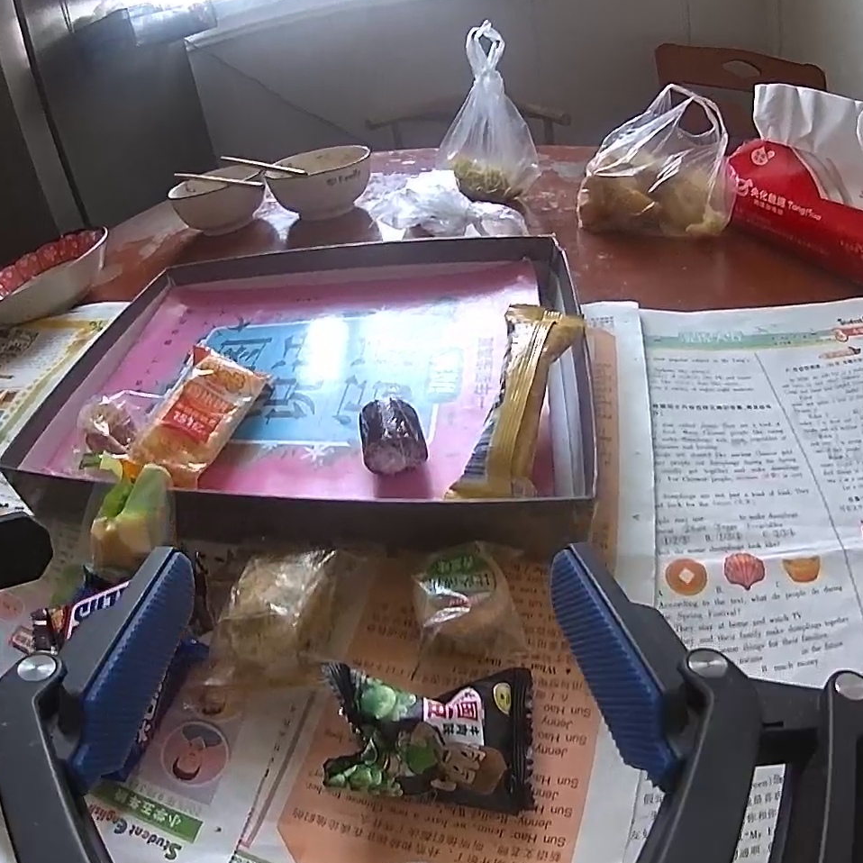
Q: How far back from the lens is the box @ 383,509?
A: 0.201 m.
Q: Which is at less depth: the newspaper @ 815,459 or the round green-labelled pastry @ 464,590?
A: The round green-labelled pastry.
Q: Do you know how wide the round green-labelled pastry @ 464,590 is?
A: 0.033 m.
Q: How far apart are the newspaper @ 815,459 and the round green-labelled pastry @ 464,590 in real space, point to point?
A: 0.198 m.
